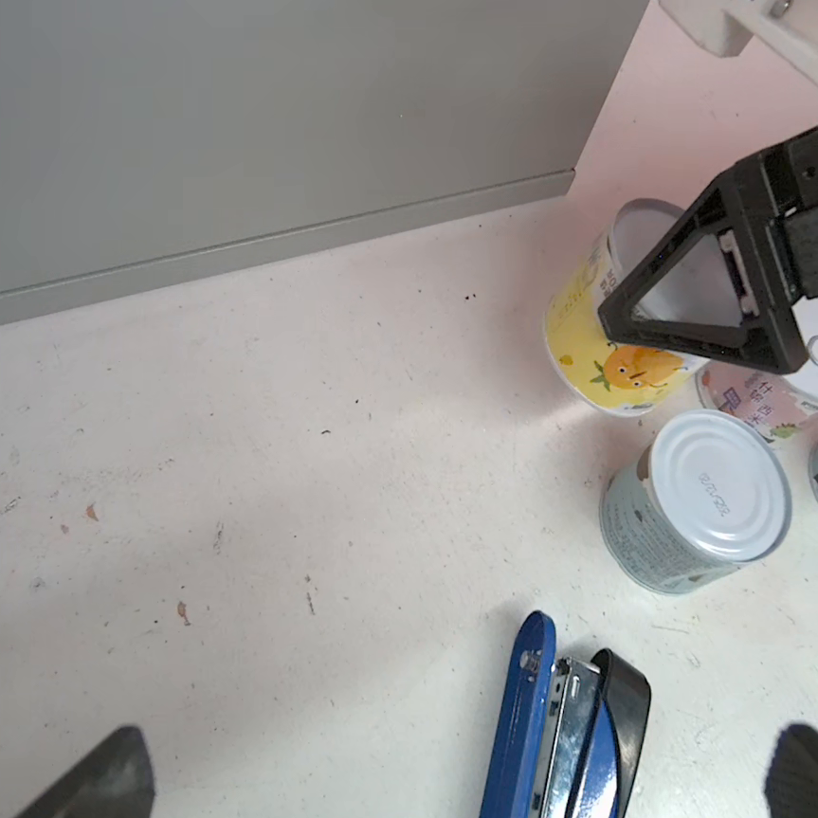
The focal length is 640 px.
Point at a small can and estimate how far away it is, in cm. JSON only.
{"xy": [699, 502], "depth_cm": 30.6}
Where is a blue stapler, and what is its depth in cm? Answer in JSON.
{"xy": [572, 708], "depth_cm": 28.6}
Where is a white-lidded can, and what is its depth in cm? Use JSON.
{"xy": [769, 400], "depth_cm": 36.7}
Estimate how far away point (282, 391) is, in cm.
35.0
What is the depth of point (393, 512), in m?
0.334
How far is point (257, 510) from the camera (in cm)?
31.9
